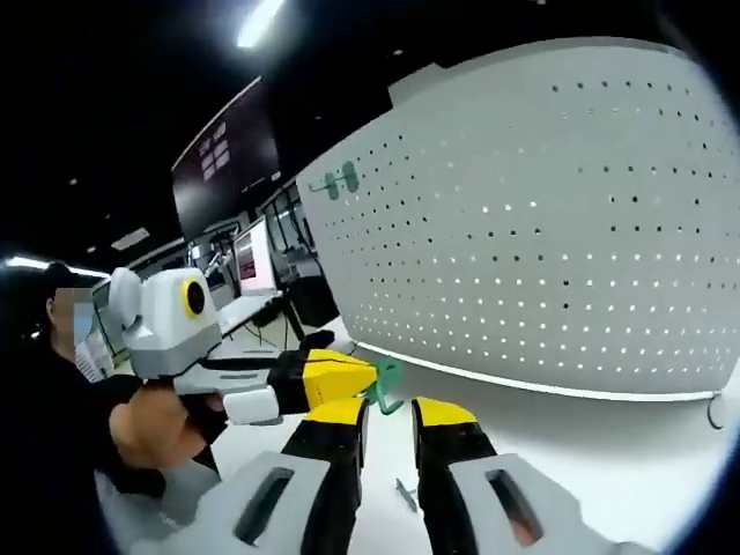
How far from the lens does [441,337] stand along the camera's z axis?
1.107ft

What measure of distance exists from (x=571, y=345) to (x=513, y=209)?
159 millimetres

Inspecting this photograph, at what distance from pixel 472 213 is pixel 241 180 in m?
0.64

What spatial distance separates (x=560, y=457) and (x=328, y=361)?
25.0 centimetres

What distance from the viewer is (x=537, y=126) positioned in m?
0.15

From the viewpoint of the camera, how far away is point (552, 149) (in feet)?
0.49

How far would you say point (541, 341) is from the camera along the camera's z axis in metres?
0.23

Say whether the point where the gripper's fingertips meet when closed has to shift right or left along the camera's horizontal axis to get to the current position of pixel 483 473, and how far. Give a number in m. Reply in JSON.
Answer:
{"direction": "right", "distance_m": 0.017}

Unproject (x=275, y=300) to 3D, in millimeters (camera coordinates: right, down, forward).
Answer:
(-324, 50, 680)

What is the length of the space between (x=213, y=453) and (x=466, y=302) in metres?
0.47

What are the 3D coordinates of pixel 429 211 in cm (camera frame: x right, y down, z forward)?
(5.2, -8.3, 26.8)

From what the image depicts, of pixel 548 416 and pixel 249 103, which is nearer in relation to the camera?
pixel 548 416

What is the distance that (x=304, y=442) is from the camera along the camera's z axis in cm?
6.4

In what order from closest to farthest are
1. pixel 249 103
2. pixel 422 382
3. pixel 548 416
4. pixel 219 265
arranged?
pixel 548 416
pixel 422 382
pixel 249 103
pixel 219 265

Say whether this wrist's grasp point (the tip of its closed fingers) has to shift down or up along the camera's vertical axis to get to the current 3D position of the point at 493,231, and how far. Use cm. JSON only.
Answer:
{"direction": "up", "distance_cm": 10.7}

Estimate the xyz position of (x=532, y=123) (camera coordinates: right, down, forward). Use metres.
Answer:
(0.129, -0.140, 0.150)

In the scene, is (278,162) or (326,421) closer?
(326,421)

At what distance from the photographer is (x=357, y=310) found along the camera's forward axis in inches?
18.16

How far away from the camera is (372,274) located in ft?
1.26

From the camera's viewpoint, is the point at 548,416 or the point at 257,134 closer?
the point at 548,416

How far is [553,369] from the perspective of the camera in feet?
0.75

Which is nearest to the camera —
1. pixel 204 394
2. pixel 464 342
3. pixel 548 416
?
pixel 204 394

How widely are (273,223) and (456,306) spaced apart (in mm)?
6244

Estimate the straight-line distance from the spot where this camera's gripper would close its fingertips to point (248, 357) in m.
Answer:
0.11

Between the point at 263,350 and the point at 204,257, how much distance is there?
548.3 cm

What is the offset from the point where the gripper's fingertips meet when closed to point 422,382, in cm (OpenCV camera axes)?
(4.8, 9.7, 22.5)

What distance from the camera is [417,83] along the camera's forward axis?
7.123 ft
